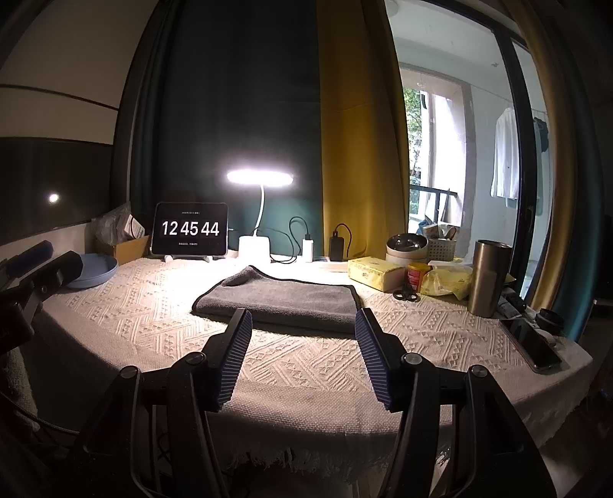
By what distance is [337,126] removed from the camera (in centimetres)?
63.9

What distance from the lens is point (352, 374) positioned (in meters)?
0.26

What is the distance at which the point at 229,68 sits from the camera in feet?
1.95

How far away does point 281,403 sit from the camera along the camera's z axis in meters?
0.21

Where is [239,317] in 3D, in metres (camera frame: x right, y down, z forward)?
(-0.030, 0.031, 0.105)

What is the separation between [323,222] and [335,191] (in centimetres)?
10.2

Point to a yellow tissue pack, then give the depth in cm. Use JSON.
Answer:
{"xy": [376, 274], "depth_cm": 53.0}

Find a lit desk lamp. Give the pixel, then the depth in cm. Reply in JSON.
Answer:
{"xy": [261, 178], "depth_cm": 55.2}

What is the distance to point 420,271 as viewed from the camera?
50.7 centimetres

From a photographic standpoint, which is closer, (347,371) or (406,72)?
(347,371)

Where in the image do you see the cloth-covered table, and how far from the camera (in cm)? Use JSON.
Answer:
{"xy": [153, 307], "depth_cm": 37.1}

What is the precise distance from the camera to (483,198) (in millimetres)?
1862

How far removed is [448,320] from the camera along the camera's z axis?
0.38 metres

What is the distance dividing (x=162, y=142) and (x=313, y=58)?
0.58 m

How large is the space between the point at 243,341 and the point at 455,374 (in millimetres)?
92

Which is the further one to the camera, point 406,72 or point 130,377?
point 406,72

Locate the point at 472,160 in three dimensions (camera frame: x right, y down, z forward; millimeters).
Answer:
(1721, -921, 1824)

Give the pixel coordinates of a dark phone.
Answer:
(531, 345)

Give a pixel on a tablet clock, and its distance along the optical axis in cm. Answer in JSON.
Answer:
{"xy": [190, 229], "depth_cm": 67.5}

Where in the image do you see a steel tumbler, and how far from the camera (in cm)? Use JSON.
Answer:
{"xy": [489, 278], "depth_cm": 35.3}

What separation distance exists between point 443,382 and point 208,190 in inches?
31.15

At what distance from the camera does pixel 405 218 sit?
2.216 feet

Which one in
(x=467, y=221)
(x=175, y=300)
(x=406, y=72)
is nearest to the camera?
(x=175, y=300)
